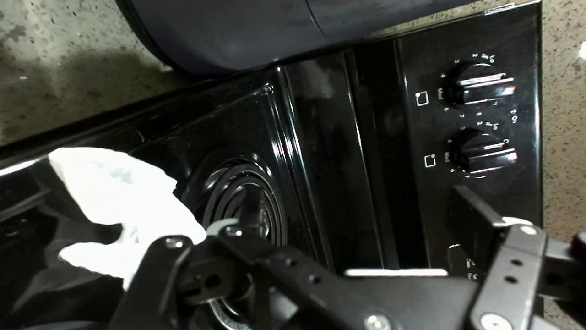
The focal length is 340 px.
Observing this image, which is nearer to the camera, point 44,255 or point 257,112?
point 44,255

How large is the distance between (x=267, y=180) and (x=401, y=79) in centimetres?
18.0

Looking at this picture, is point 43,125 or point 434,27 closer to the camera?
point 43,125

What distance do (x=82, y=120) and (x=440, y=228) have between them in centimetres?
38.8

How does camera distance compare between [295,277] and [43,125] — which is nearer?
[295,277]

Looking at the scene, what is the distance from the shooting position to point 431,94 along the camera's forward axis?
34.9cm

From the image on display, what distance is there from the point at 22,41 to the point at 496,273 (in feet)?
0.89

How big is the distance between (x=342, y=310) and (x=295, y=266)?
0.02m

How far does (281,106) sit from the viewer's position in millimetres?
419

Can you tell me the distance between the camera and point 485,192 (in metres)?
0.39

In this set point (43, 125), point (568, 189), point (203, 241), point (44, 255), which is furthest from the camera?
point (568, 189)

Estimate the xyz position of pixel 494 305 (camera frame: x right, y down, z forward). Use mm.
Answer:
(43, 30, 72)

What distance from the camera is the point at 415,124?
0.36m

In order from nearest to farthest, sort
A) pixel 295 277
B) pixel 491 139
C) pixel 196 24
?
pixel 295 277 → pixel 196 24 → pixel 491 139

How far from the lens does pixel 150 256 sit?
0.10 meters

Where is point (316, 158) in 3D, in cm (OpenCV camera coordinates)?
(2.9, -1.0, 45.7)

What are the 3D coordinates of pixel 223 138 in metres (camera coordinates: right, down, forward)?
(-0.065, -0.025, 0.303)

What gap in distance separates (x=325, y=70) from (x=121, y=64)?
222 mm

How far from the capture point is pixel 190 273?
10.8 centimetres

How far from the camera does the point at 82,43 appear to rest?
0.796 feet

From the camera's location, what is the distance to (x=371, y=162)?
1.420 ft

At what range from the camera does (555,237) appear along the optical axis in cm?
52.7

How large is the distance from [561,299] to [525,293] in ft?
0.18
